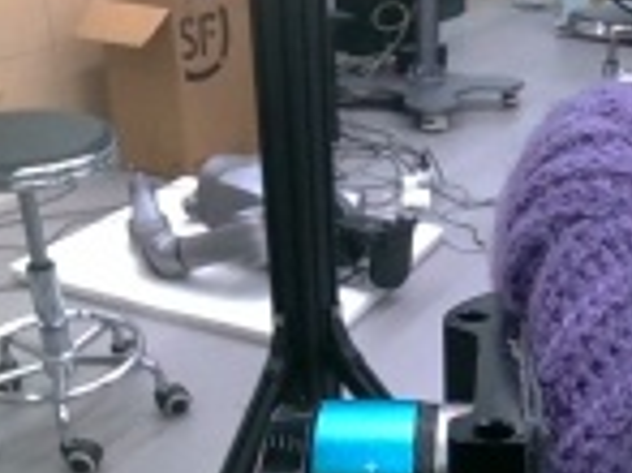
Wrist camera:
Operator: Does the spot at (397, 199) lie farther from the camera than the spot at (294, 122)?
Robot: yes
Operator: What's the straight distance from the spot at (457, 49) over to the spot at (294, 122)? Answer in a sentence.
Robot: A straight line from the spot at (457, 49) to the spot at (294, 122) would be 3.46 m long.
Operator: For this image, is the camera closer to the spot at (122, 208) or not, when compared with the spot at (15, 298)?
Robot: no
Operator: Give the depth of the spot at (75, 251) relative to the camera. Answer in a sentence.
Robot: The camera's distance to the spot at (75, 251) comes out to 2.48 m.
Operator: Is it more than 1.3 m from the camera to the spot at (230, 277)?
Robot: yes
